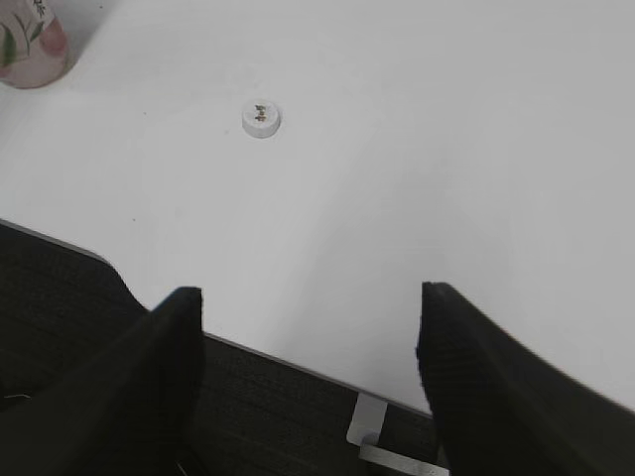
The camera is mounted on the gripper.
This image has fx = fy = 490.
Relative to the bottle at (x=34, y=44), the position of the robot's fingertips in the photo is lower.
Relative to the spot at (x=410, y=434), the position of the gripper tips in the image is higher.
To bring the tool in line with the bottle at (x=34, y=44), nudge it left.
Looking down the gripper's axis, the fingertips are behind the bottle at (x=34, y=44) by 264 mm.
